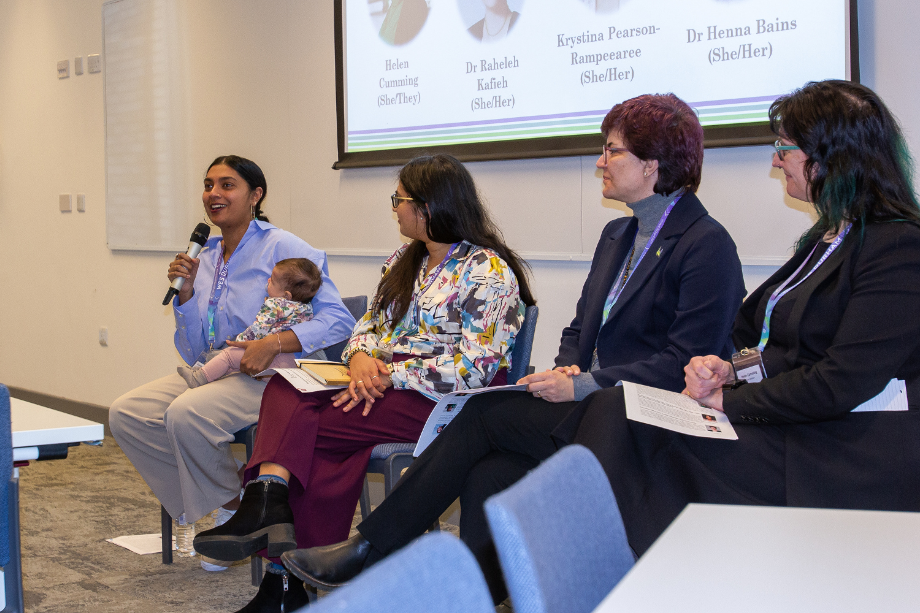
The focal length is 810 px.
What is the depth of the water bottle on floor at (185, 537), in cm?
284.0
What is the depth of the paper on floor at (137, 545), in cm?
295.1
